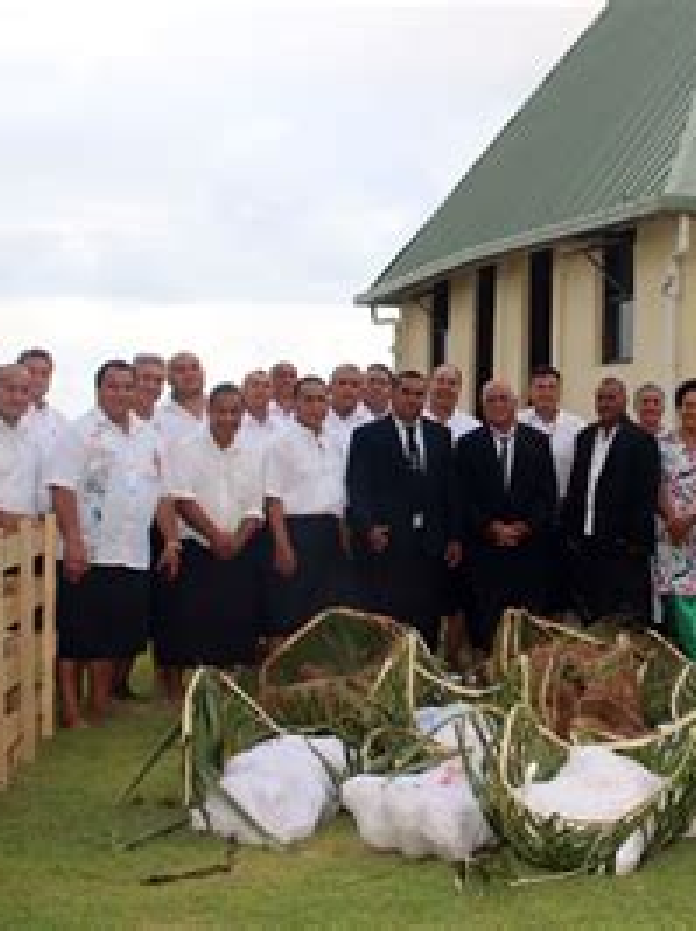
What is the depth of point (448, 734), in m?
6.617
